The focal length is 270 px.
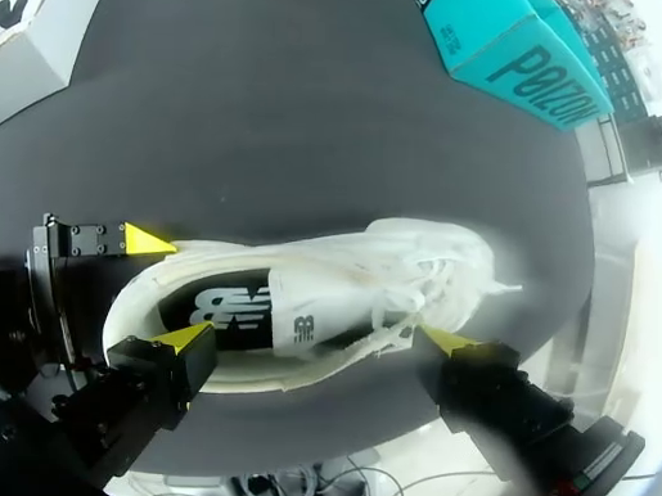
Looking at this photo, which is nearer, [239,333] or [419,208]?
[239,333]

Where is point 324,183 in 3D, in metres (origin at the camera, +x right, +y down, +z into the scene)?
(-0.005, -0.053, 0.220)

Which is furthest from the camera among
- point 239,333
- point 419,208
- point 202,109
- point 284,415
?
point 419,208

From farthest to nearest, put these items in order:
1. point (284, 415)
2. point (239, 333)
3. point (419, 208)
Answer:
1. point (419, 208)
2. point (284, 415)
3. point (239, 333)

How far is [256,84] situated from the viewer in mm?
201

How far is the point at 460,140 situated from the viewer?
273 mm

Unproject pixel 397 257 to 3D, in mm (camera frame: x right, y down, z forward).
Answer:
(36, 5, 143)

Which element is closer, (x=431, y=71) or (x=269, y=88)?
(x=269, y=88)

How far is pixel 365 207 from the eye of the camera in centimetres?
23.2

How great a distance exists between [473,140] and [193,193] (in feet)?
1.016

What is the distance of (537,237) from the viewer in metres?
0.329

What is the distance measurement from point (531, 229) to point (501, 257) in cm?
9.4

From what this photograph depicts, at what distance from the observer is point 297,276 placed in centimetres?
12.8

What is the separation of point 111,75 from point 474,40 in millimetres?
388

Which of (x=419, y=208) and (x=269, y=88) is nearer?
(x=269, y=88)

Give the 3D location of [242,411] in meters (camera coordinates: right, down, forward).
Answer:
(-0.075, 0.145, 0.197)

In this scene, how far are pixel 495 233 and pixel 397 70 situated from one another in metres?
0.224

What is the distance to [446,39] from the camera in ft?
0.811

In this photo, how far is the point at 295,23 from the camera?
0.211 meters

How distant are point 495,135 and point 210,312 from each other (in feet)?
1.260

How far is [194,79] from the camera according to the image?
0.598 feet

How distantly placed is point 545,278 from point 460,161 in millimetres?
264

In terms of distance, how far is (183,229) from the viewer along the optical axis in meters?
0.184
